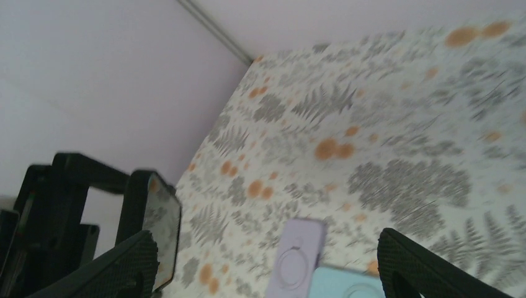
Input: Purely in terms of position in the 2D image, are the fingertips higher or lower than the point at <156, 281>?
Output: Higher
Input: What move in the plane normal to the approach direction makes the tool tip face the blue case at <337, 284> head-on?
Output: Right: 8.6cm and down: 22.4cm
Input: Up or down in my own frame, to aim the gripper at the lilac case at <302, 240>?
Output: Down
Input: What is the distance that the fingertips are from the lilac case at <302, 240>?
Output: 32.8cm
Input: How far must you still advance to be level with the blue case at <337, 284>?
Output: 16.2cm
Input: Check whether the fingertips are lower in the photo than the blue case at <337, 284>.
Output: No
